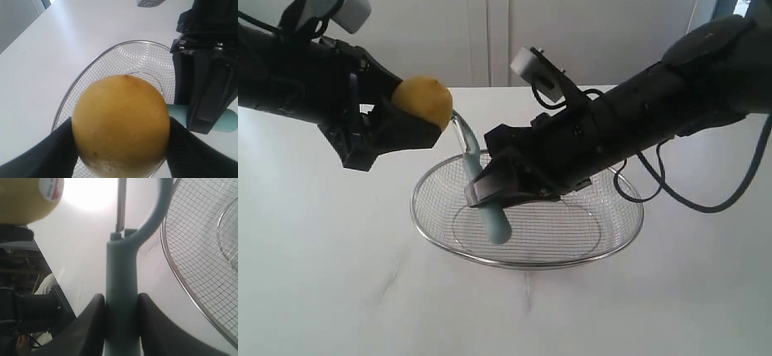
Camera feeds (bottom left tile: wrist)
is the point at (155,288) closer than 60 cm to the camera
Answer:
Yes
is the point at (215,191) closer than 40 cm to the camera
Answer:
Yes
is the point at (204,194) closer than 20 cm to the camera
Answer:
No
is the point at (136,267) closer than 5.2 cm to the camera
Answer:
No
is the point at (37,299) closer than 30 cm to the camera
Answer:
No
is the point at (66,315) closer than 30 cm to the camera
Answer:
No
